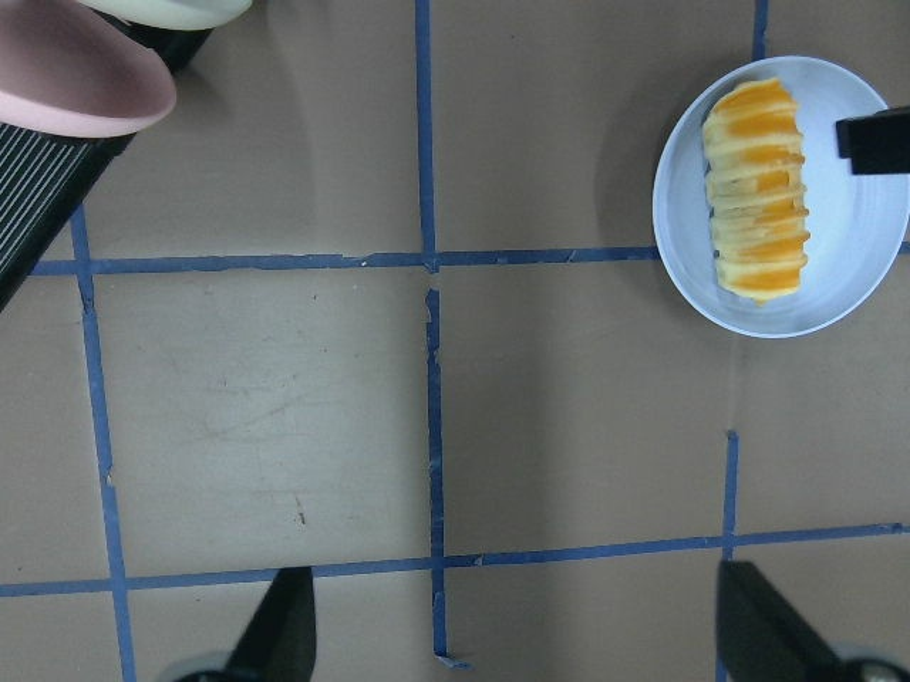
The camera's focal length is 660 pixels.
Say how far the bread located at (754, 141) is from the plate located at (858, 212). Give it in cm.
13.0 centimeters
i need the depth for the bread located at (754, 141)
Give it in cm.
44.4 centimeters
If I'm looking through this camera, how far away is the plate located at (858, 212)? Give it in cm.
50.7 centimeters
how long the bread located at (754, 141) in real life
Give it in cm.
15.1 centimeters
